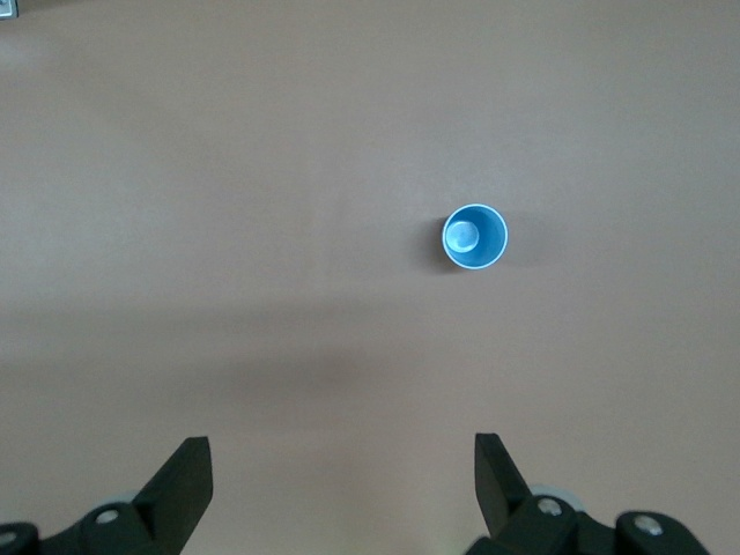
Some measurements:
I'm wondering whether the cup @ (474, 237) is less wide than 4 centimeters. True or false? false
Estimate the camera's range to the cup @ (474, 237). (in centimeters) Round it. The depth is 63 centimeters.
